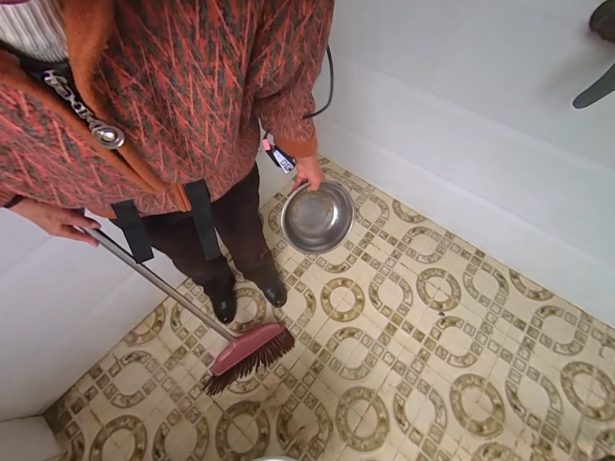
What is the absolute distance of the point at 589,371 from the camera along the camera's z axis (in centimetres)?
98.5

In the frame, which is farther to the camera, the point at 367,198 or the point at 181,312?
the point at 367,198

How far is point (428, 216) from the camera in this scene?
126.9 centimetres

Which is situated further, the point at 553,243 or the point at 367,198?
the point at 367,198

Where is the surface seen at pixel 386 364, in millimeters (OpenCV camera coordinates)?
(303, 514, 1003)

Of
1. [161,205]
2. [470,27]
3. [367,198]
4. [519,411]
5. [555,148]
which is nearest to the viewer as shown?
[161,205]

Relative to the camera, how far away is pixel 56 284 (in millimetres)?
675

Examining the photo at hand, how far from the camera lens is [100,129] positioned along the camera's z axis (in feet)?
0.552

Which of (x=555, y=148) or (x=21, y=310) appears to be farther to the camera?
(x=555, y=148)

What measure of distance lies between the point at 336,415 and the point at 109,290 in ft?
2.873

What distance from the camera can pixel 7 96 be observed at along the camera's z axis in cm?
14.9

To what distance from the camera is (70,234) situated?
48.8 centimetres

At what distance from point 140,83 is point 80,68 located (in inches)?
1.84

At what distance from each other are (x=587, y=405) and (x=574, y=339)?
0.741ft

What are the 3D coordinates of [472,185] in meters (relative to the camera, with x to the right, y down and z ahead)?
(0.648, -0.178, 1.028)

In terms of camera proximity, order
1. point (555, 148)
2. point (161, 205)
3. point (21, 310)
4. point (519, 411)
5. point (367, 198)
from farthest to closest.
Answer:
point (367, 198), point (519, 411), point (555, 148), point (21, 310), point (161, 205)

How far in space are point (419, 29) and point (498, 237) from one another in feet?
3.143

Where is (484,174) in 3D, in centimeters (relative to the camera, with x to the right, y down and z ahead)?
(65.8, -20.7, 97.2)

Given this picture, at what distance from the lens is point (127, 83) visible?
17.4 centimetres

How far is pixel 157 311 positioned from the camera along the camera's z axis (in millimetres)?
1082

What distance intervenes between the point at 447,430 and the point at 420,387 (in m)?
0.143

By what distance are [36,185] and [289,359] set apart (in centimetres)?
96.7

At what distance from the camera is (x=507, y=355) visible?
1.017 meters
